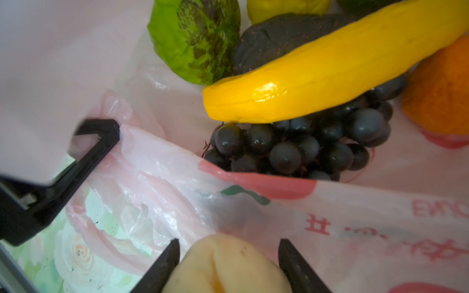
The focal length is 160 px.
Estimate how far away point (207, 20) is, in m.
0.11
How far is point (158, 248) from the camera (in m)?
0.15
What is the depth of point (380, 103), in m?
0.10
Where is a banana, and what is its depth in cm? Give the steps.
Position in the image: (330, 76)
Endpoints: (328, 34), (355, 97)
Apparent size = sqrt((355 - 328)**2 + (97 - 34)**2) = 69 px
Real size ~ 3.3 cm
Distance = focal length * real size / apparent size = 160 * 3.3 / 69 = 7.7 cm
